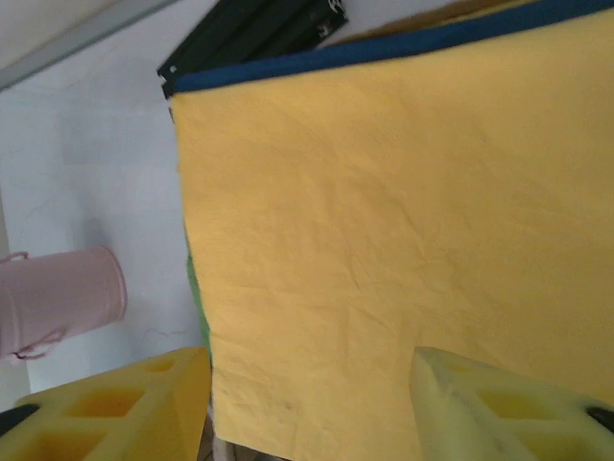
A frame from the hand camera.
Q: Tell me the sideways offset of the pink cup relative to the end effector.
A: 23.7 centimetres left
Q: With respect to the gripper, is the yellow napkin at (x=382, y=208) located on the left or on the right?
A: right
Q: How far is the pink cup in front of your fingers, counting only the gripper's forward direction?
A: 21.7 centimetres
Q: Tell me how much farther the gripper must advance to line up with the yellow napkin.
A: 7.5 centimetres
